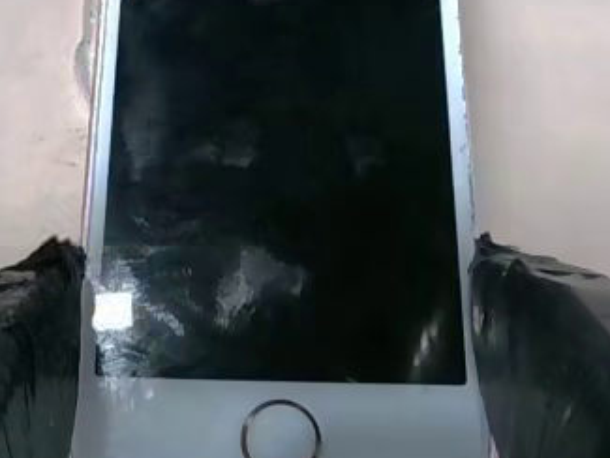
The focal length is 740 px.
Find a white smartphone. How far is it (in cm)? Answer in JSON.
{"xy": [278, 346], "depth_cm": 10.0}
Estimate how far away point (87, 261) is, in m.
0.105
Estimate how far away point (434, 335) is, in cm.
9.9
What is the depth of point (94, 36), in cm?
12.7
